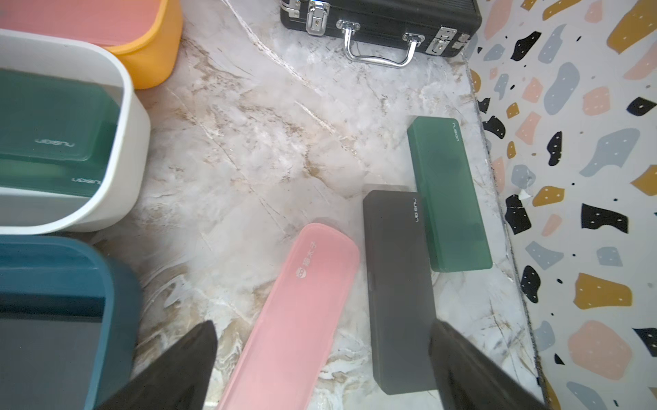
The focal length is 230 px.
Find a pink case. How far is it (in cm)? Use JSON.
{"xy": [286, 352], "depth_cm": 22.3}
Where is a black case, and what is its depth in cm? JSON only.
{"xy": [402, 306], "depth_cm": 24.9}
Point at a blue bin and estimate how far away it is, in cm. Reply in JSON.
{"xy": [62, 284], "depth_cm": 21.0}
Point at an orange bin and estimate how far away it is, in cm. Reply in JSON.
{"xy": [135, 27], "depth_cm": 27.2}
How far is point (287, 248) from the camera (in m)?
0.265
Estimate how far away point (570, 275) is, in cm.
30.6
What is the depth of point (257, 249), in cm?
25.8
